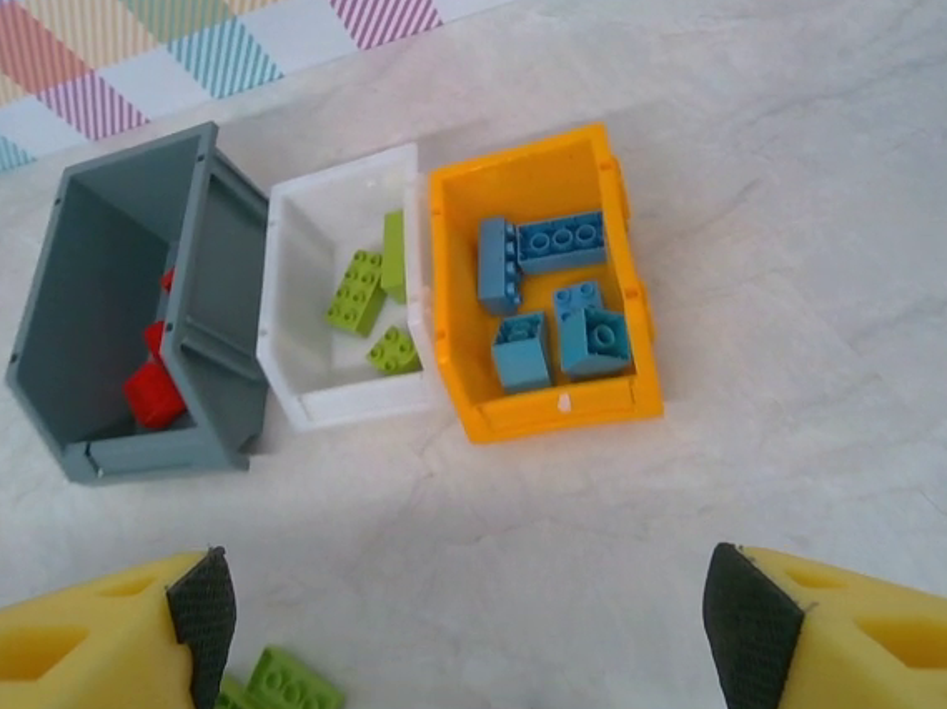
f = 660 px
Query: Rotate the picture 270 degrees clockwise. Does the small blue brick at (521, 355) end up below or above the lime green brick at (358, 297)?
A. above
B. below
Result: A
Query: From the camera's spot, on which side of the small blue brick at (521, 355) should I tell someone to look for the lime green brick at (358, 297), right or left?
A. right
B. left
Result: B
